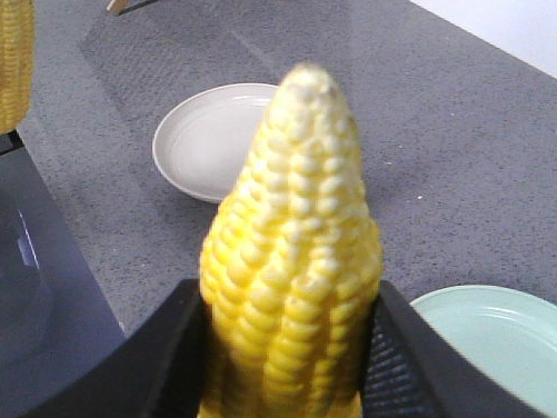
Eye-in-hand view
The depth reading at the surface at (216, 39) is 0.800 m.
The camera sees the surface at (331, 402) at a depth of 0.114 m.
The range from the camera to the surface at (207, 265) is 0.109 m.
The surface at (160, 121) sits 0.676 m from the camera.
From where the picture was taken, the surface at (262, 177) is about 0.096 m away.
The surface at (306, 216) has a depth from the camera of 0.095 m.
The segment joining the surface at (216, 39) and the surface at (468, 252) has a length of 0.487 m.
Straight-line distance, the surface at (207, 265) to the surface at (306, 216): 0.025 m.
